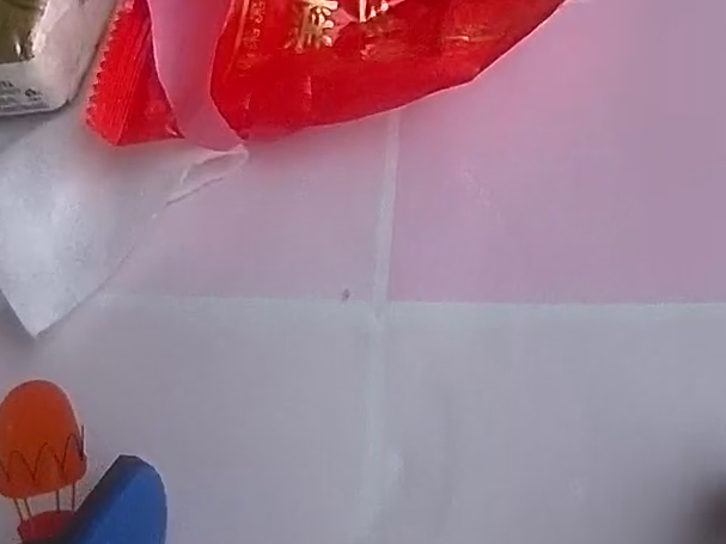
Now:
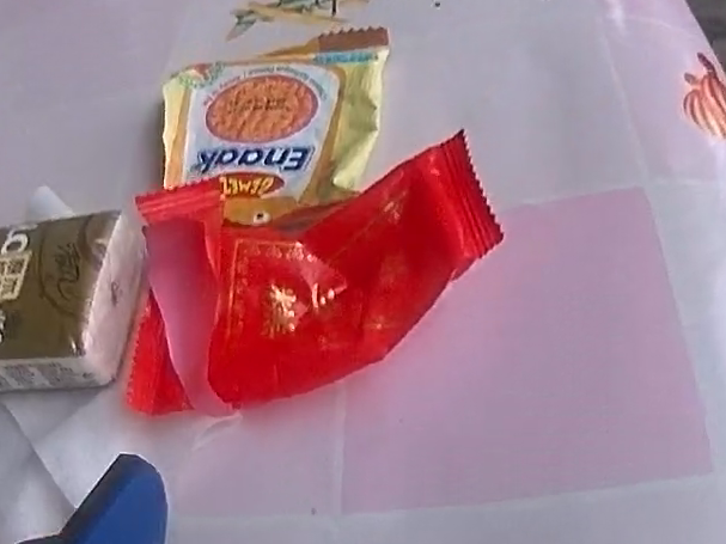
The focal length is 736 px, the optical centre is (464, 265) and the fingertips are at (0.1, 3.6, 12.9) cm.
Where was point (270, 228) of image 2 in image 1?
out of view
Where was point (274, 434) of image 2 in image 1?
[294, 181]
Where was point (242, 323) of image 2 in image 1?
[259, 30]
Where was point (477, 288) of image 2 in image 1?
[575, 31]
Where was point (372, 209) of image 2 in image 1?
out of view
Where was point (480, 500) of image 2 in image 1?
[587, 292]
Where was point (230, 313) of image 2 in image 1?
[244, 15]
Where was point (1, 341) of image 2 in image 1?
out of view
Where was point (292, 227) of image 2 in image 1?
out of view
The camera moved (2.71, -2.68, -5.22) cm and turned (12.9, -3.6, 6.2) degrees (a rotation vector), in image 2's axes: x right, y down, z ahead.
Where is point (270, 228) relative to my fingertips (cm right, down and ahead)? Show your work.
In image 1: out of view, so can't triangulate
Estimated depth ≈ 20.2 cm
Right of the camera = (x - centre x) · depth / focal length = (270 - 464) · 20.2 / 736 = -5.3 cm
Down from the camera = (y - centre y) · depth / focal length = (228 - 265) · 20.2 / 736 = -1.0 cm
From the fingertips = (right, down, depth) - fingertips = (-5.3, -1.0, 20.2) - (0.1, 3.6, 12.9) = (-5.4, -4.6, 7.3) cm
Would the fingertips close on that exact spot? no
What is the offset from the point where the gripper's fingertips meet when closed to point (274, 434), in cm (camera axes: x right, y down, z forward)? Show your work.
In image 1: (294, 181)
Lens distortion: too large to triangulate
Estimated depth ≈ 18.7 cm
Right of the camera ≈ -5.0 cm
Down from the camera ≈ 4.5 cm
From the fingertips = (right, down, depth) - fingertips = (-5.0, 4.5, 18.7) - (0.1, 3.6, 12.9) = (-5.1, 0.9, 5.8) cm
Would the fingertips close on that exact spot? no
